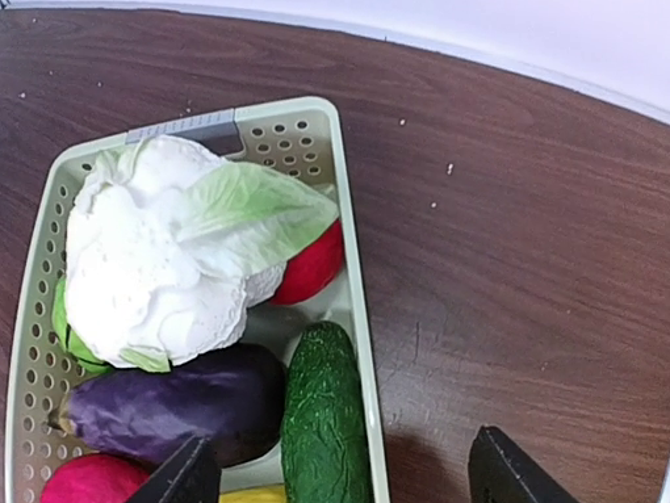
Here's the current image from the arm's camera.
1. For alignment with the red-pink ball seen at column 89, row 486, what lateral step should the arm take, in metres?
left by 0.133 m
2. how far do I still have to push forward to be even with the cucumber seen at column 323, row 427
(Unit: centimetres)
7.6 cm
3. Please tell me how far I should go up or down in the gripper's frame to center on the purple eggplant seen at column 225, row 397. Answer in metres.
down by 0.074 m
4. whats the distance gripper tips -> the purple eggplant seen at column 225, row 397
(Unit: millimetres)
127 mm
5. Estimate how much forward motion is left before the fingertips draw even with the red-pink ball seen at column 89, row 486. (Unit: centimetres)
4.8 cm
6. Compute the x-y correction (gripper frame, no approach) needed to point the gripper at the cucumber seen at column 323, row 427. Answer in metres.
left by 0.007 m / down by 0.082 m
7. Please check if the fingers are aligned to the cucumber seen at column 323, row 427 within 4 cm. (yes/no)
no
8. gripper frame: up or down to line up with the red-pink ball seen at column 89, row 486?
down
